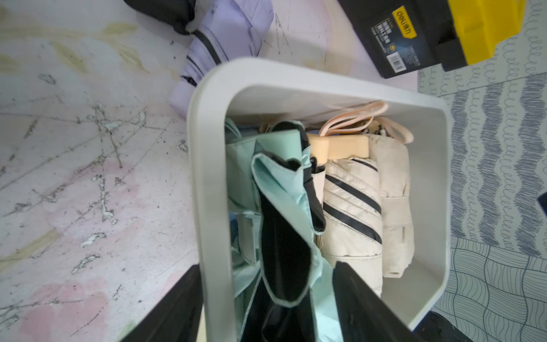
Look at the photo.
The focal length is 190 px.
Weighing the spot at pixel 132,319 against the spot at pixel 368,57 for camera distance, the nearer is the spot at pixel 132,319.
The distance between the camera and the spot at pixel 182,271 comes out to 8.3 in.
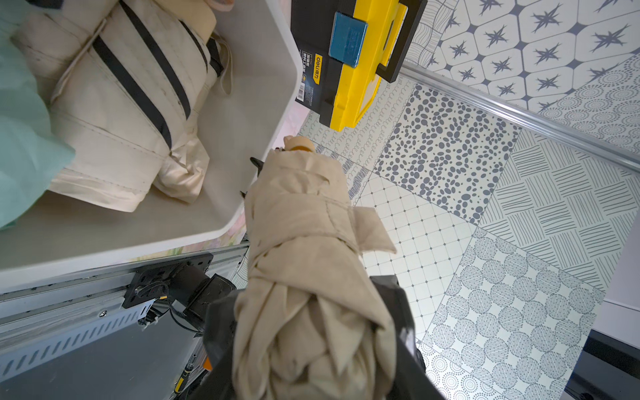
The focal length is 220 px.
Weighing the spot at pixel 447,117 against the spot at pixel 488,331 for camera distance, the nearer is the spot at pixel 488,331.
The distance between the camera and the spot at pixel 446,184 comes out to 27.4 in.
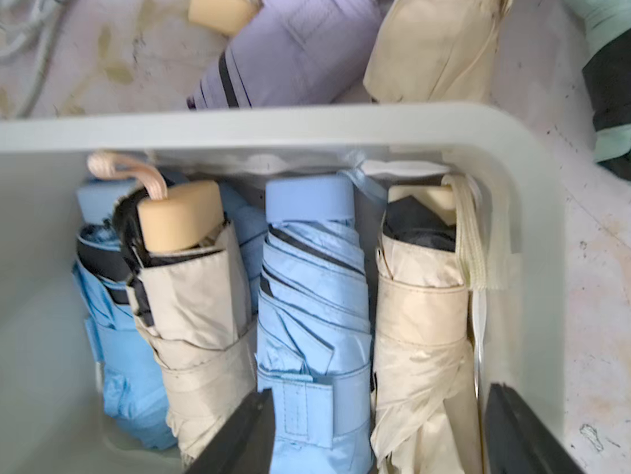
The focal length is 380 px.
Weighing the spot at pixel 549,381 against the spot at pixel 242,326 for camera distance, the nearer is the spot at pixel 549,381.
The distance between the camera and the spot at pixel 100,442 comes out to 12.2 in.
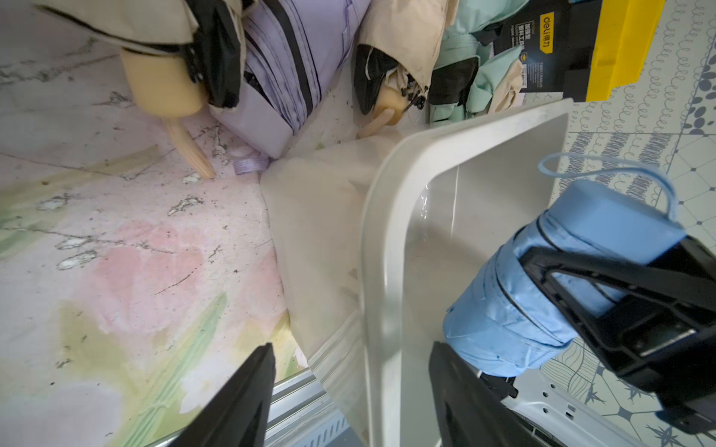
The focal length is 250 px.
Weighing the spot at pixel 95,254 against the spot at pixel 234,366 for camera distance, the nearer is the spot at pixel 95,254.
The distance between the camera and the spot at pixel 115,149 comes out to 5.4 in.
